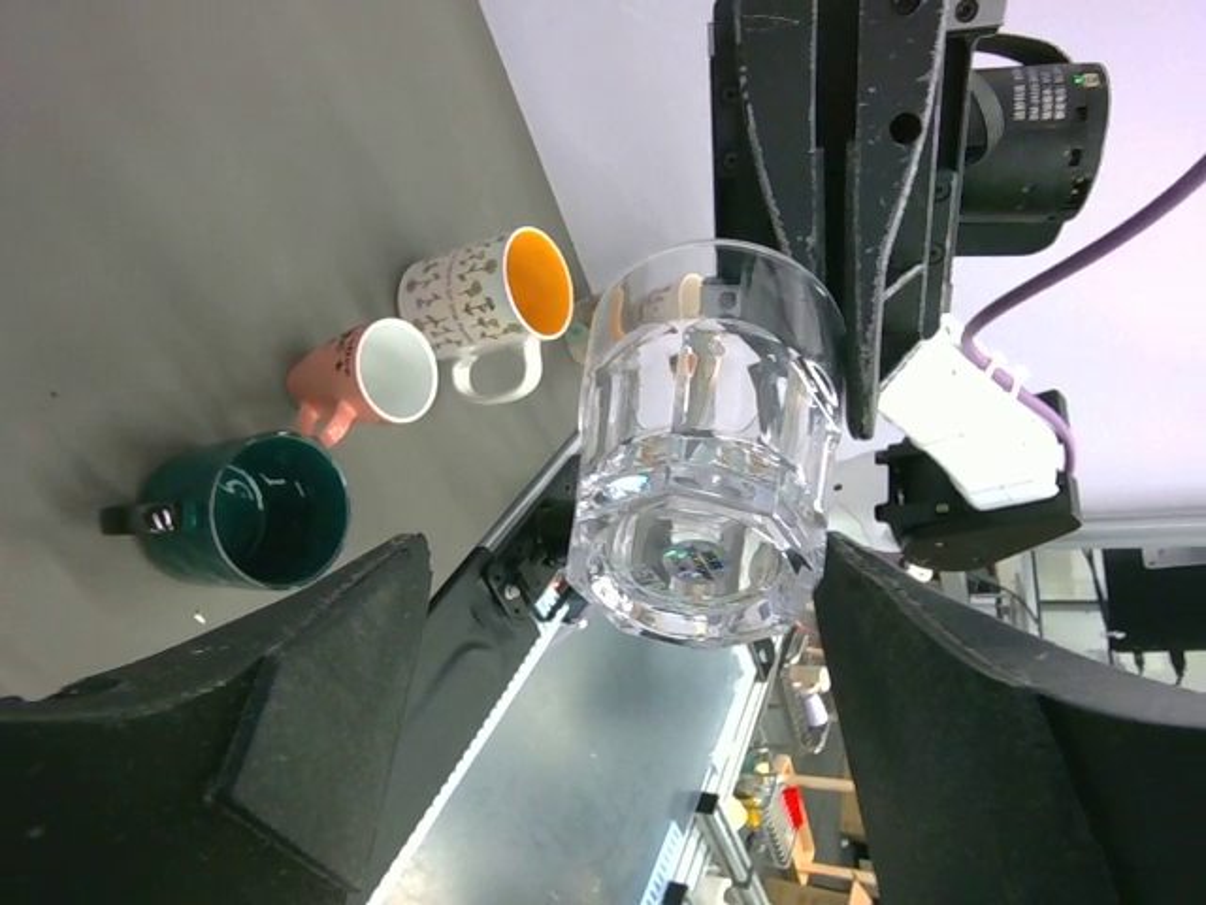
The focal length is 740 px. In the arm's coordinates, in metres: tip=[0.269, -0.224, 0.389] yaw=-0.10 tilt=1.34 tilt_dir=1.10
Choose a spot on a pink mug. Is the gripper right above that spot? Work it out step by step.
Pink mug: at (374, 376)
Going straight down, the gripper lands at: (617, 548)
Error right in the picture ≈ 0.160 m, ignoring height (the point only appears left of the landing spot because of the viewpoint)
Error up in the picture ≈ 0.151 m
Picture right, in the arm's axes = (cos(yaw), sin(yaw)) = (cos(-0.10), sin(-0.10)) = (0.995, -0.100)
Picture up, in the arm's axes = (-sin(yaw), cos(yaw)) = (0.100, 0.995)
Move = error right × picture right + error up × picture up = 0.160 × (0.995, -0.100) + 0.151 × (0.100, 0.995) = (0.174, 0.134) m
Goal = tip + move = (0.269, -0.224) + (0.174, 0.134) = (0.443, -0.090) m
Length of the move = √(0.174² + 0.134²) = 0.220 m
Lined up (within 0.02 m)? 0.220 ≥ 0.02, so no
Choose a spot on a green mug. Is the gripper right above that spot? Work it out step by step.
Green mug: at (245, 513)
Going straight down, the gripper lands at: (617, 548)
Error right in the picture ≈ 0.124 m, ignoring height (the point only appears left of the landing spot because of the viewpoint)
Error up in the picture ≈ 0.062 m
Picture right, in the arm's axes = (cos(yaw), sin(yaw)) = (cos(-0.10), sin(-0.10)) = (0.995, -0.100)
Picture up, in the arm's axes = (-sin(yaw), cos(yaw)) = (0.100, 0.995)
Move = error right × picture right + error up × picture up = 0.124 × (0.995, -0.100) + 0.062 × (0.100, 0.995) = (0.130, 0.049) m
Goal = tip + move = (0.269, -0.224) + (0.130, 0.049) = (0.399, -0.175) m
Length of the move = √(0.130² + 0.049²) = 0.139 m
Lined up (within 0.02 m)? 0.139 ≥ 0.02, so no
